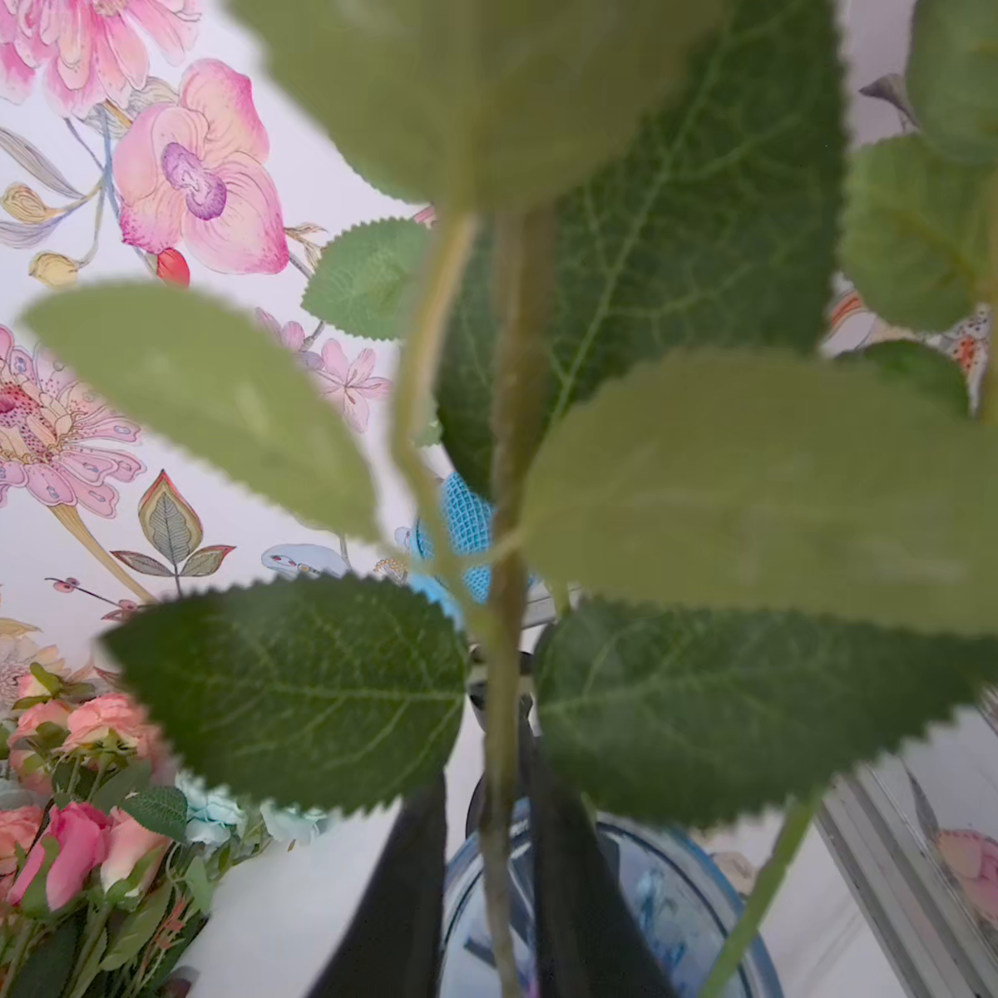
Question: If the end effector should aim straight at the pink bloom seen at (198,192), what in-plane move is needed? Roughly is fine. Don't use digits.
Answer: sixteen centimetres to the left, then eight centimetres up

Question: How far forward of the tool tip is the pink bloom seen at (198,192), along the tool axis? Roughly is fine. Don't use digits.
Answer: twenty-seven centimetres

